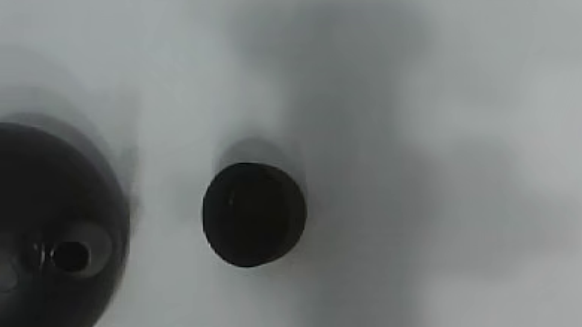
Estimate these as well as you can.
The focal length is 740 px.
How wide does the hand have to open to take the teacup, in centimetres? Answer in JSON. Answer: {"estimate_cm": 4.7}
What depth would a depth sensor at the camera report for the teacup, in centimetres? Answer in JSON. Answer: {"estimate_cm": 32.3}
